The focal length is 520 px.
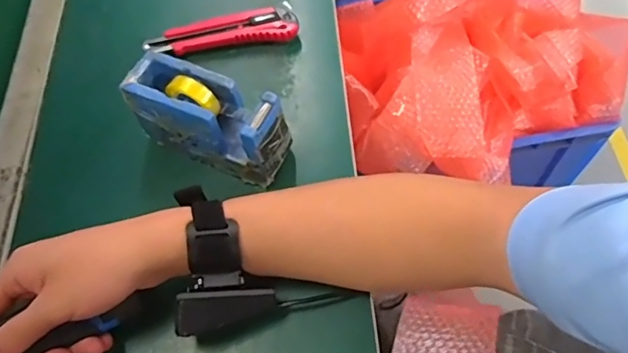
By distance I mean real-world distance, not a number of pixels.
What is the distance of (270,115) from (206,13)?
0.235 meters

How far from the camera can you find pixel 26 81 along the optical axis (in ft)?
1.732

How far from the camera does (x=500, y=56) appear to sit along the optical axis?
0.794 metres

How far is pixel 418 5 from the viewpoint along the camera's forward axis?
80.2 cm

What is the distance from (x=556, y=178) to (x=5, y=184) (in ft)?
3.008

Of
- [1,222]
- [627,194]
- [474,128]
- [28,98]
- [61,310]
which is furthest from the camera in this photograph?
[474,128]

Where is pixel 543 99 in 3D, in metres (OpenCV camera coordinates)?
(0.382, -0.128, 0.864)

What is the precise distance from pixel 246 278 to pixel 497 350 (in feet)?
0.904

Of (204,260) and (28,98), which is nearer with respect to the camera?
(204,260)

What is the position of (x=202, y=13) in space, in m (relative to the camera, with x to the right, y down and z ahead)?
(-0.125, -0.183, 0.579)

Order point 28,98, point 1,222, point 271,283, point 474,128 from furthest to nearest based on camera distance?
point 474,128
point 28,98
point 1,222
point 271,283

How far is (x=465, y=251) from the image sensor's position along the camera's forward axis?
36.2cm

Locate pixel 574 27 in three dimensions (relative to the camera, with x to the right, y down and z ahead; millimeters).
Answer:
(468, -268, 929)

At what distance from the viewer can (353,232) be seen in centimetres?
36.1

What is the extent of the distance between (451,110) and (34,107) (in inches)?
21.37

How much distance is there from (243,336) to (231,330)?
0.41 inches

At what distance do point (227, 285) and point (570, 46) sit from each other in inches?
30.04

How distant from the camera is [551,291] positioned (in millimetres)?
311

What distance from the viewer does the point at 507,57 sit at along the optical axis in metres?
0.796

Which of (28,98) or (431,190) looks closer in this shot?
(431,190)

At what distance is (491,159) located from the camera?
80.8 centimetres

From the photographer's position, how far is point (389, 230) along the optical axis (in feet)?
1.185

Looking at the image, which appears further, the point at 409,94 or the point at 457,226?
the point at 409,94
